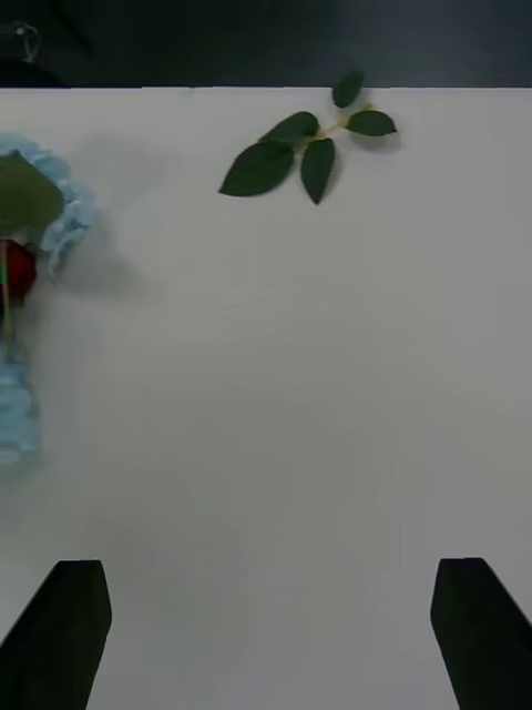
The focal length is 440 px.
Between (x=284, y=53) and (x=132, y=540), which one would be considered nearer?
(x=132, y=540)

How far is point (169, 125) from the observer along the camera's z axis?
45.1 centimetres

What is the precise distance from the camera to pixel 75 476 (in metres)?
0.40

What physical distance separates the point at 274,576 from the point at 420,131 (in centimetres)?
36.0

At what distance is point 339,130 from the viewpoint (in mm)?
370

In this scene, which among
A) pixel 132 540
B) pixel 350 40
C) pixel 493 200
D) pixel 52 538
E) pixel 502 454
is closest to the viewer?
pixel 502 454

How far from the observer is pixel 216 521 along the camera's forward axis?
34.2 cm

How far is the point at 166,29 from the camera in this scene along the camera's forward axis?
61.58 inches

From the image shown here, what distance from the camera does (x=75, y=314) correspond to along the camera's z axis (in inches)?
17.49

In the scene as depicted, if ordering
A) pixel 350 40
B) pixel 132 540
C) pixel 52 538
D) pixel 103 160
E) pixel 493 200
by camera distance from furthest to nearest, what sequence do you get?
1. pixel 350 40
2. pixel 103 160
3. pixel 52 538
4. pixel 132 540
5. pixel 493 200

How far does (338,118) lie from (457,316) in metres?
0.20

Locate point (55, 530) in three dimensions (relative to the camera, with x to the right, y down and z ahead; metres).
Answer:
(-0.188, 0.161, 0.398)

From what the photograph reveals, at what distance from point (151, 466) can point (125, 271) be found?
7.55 inches

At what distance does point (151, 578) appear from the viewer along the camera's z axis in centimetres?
35.3

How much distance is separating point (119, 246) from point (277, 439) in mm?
258

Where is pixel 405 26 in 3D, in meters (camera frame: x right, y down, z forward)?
(0.397, -0.908, 1.183)

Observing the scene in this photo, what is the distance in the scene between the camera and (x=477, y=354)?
0.30 m

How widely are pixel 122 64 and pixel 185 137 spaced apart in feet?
5.04

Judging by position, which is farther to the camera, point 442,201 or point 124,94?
point 124,94

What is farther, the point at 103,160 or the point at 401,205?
the point at 103,160

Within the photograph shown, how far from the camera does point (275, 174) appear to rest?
383mm

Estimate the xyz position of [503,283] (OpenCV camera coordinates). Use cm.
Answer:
(16.8, -5.0, 29.8)

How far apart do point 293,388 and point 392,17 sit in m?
1.34
